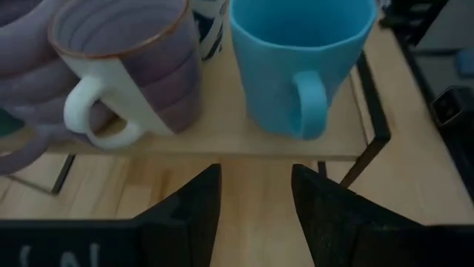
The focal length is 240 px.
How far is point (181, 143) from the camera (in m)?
0.214
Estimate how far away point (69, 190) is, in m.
0.350
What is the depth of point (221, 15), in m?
0.235
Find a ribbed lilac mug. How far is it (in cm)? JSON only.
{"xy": [112, 55], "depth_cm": 12.5}
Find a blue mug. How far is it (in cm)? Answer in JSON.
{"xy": [300, 37], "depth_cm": 18.2}
